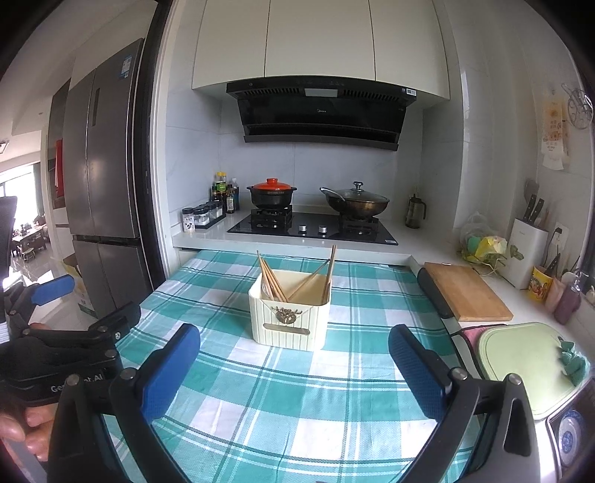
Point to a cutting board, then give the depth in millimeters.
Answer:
(465, 294), 509 millimeters

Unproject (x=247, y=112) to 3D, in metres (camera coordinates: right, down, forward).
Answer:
(-0.244, -0.772, 1.030)

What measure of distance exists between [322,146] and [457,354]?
1.224 m

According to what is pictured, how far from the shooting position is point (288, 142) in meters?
1.244

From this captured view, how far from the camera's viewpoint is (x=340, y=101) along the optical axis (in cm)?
93.8

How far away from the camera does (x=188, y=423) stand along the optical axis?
278 millimetres

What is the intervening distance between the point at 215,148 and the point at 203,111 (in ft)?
0.854

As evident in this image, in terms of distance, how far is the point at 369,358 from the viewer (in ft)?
1.434

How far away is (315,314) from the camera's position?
1.370 feet

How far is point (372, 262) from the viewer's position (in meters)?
0.850

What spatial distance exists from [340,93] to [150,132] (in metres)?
0.856

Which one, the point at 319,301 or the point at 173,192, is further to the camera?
the point at 173,192

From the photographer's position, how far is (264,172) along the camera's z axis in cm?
133.0

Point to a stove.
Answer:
[312, 227]

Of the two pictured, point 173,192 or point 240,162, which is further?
point 240,162

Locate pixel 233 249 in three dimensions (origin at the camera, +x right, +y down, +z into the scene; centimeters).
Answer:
(-24.3, -3.0, 91.2)

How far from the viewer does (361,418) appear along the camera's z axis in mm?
306

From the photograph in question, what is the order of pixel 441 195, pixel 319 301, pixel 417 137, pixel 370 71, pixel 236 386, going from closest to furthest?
pixel 236 386 < pixel 319 301 < pixel 370 71 < pixel 441 195 < pixel 417 137

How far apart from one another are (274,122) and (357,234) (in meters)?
0.736
